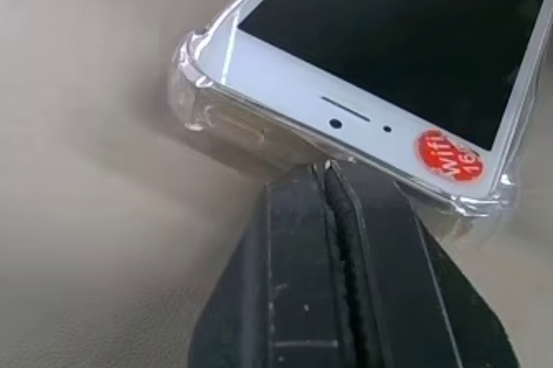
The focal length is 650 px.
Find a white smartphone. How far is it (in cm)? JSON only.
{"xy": [449, 55], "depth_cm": 12.6}
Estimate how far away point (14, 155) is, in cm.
10.5
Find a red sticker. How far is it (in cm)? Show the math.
Position in the image: (446, 159)
Edges: (418, 141), (478, 177)
Apparent span = √((478 − 418)² + (177 − 141)²) = 70 px
Actual span ≈ 1.2 cm
Depth = focal length × actual span / apparent span = 650 × 1.2 / 70 = 11.1 cm
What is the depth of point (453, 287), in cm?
6.6
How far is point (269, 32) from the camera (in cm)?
11.7
